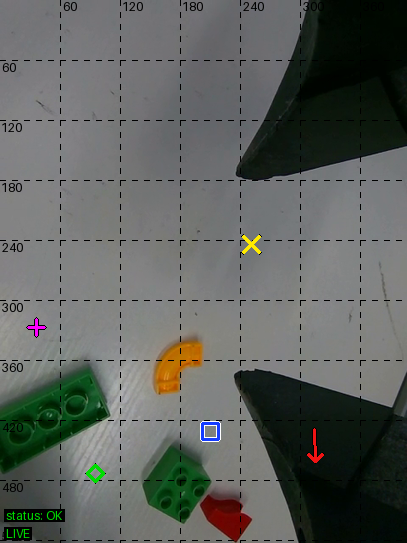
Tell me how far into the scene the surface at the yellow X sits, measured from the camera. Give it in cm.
roughly 25.2 centimeters
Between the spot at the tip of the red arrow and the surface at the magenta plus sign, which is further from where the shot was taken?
the surface at the magenta plus sign
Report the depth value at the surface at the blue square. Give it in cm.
roughly 24.3 centimeters
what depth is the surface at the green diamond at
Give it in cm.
roughly 21.4 centimeters
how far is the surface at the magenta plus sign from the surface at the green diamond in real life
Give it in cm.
roughly 10.3 centimeters
